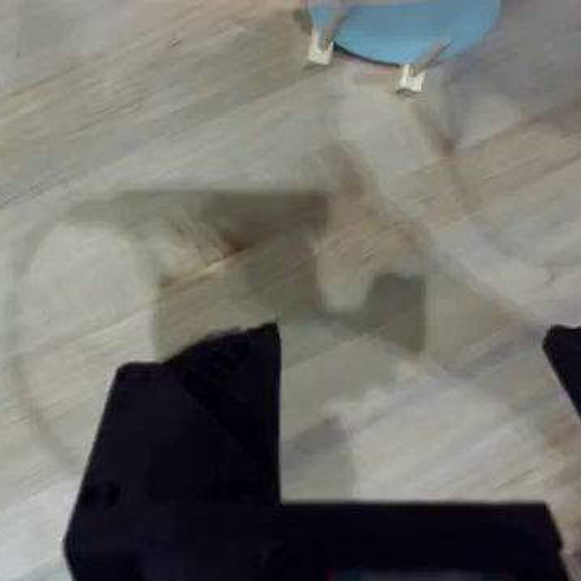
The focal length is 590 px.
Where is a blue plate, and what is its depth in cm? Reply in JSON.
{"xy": [388, 31], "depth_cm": 38.3}
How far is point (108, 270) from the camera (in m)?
0.402
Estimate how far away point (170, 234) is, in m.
0.408
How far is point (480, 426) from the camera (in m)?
0.451
